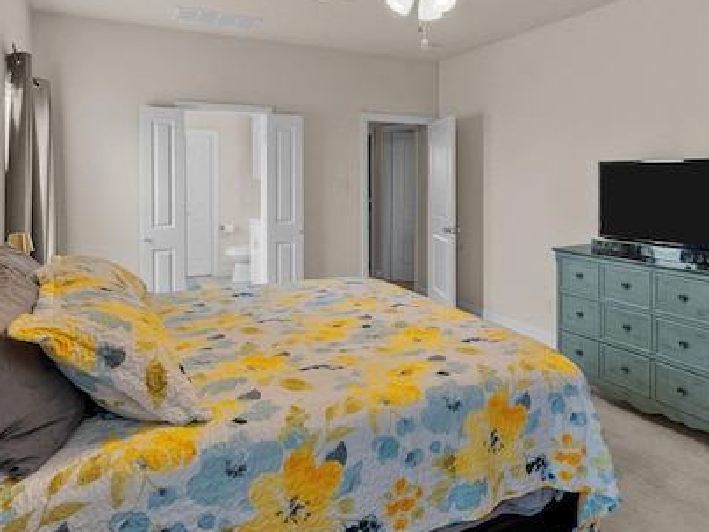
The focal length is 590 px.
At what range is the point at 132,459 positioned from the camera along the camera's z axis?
1526 mm

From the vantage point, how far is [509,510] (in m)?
2.03

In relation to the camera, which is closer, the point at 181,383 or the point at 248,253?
the point at 181,383

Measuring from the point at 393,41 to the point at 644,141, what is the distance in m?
2.44

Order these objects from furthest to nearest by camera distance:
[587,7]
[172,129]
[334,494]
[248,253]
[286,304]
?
[248,253]
[172,129]
[587,7]
[286,304]
[334,494]

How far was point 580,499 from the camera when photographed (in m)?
2.08

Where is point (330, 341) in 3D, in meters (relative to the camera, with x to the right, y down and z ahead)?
(-0.09, 0.31, 2.45)

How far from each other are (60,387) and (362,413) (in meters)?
0.81

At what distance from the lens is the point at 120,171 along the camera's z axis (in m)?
5.00

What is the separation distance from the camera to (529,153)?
4929 millimetres

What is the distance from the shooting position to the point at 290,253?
558cm

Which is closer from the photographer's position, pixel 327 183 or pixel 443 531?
pixel 443 531

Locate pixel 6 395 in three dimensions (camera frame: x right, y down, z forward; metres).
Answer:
(-0.80, 0.29, 1.45)

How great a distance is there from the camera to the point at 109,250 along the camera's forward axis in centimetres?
504

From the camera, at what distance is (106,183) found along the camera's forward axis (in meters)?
4.96

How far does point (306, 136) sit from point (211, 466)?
444 centimetres

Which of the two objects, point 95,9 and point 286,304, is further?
point 95,9

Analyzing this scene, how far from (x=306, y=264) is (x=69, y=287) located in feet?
12.2

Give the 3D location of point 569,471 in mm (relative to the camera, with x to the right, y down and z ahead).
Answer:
(755, 714, 2041)

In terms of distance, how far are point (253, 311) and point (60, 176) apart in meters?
2.78

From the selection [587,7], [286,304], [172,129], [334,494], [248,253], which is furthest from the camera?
[248,253]

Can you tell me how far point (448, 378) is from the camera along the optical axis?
6.47ft

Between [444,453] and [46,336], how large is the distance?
3.85 ft
